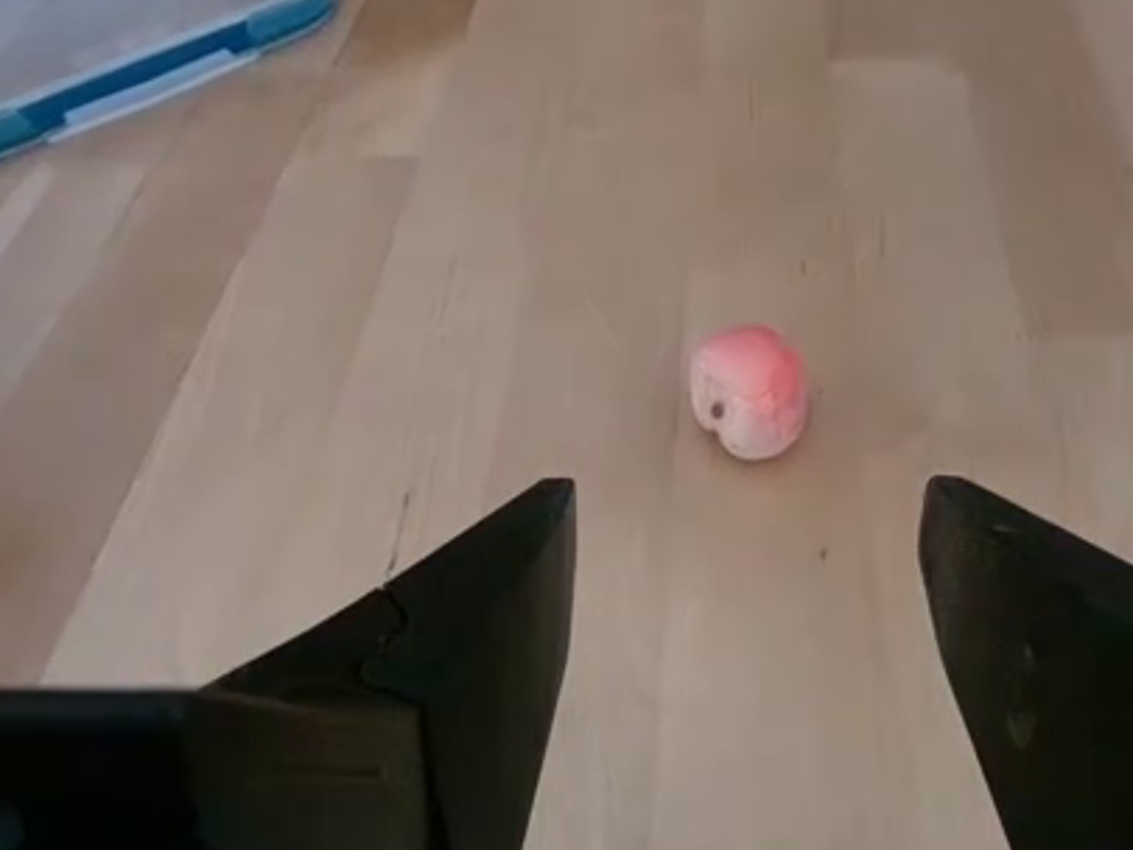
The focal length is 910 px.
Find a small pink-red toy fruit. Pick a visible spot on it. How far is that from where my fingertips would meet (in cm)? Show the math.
Where the fingertips would meet: at (738, 527), depth: about 11.0 cm
Small pink-red toy fruit: at (748, 381), depth: about 21.5 cm
Forward = object depth - fingertip depth = 21.5 - 11.0 = 10.5 cm
Right of the fingertips: about 1.2 cm
Down from the fingertips: about -1.6 cm
Total distance = sqrt(forward^2 + right^2 + down^2) = sqrt(10.5^2 + 1.2^2 + (-1.6)^2) = 10.7 cm
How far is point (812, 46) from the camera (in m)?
0.337
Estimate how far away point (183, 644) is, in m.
0.204
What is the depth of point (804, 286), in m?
0.264
